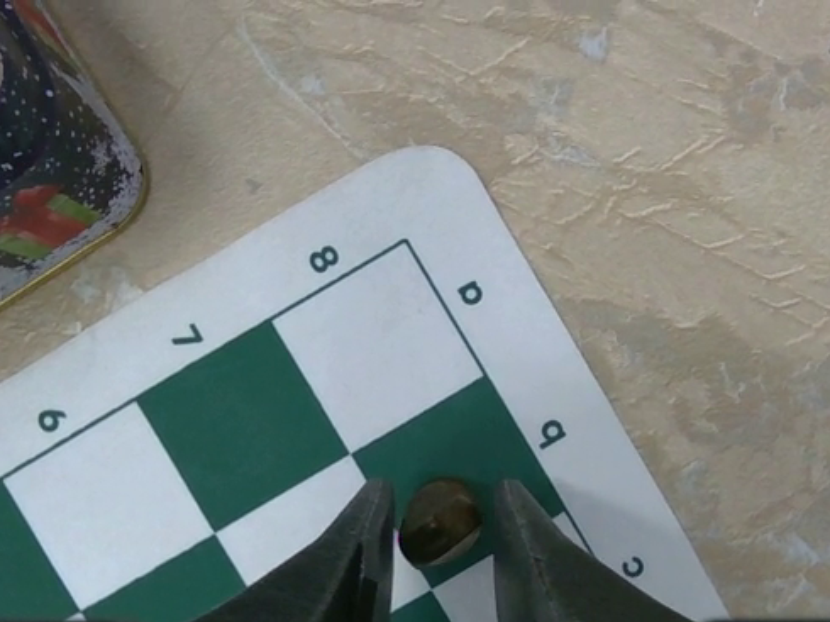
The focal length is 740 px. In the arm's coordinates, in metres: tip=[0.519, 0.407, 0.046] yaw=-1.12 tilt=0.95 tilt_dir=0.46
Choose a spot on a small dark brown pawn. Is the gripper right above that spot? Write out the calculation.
Small dark brown pawn: pixel (439, 529)
Spot straight below the gripper: (443, 491)
Error right in the image ≈ 0.000 m
Error up in the image ≈ -0.007 m
Image right, in the arm's axes = (cos(yaw), sin(yaw)) = (cos(-1.12), sin(-1.12)) = (0.436, -0.900)
Image up, in the arm's axes = (-sin(yaw), cos(yaw)) = (0.900, 0.436)
Move = error right × image right + error up × image up = 0.000 × (0.436, -0.900) + (-0.007) × (0.900, 0.436) = (-0.006, -0.003) m
Target = tip + move = (0.519, 0.407) + (-0.006, -0.003) = (0.513, 0.404) m
Length of the move = √((-0.006)² + (-0.003)²) = 0.007 m
Lined up (within 0.02 m)? 0.007 < 0.02, so yes
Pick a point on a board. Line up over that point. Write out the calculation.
Board: pixel (349, 355)
Spot straight below the gripper: (443, 491)
Error right in the image ≈ -0.022 m
Error up in the image ≈ 0.032 m
Image right, in the arm's axes = (cos(yaw), sin(yaw)) = (cos(-1.12), sin(-1.12)) = (0.436, -0.900)
Image up, in the arm's axes = (-sin(yaw), cos(yaw)) = (0.900, 0.436)
Move = error right × image right + error up × image up = -0.022 × (0.436, -0.900) + 0.032 × (0.900, 0.436) = (0.019, 0.034) m
Target = tip + move = (0.519, 0.407) + (0.019, 0.034) = (0.538, 0.441) m
Length of the move = √(0.019² + 0.034²) = 0.039 m
Lined up already (within 0.02 m)? 0.039 ≥ 0.02, so no
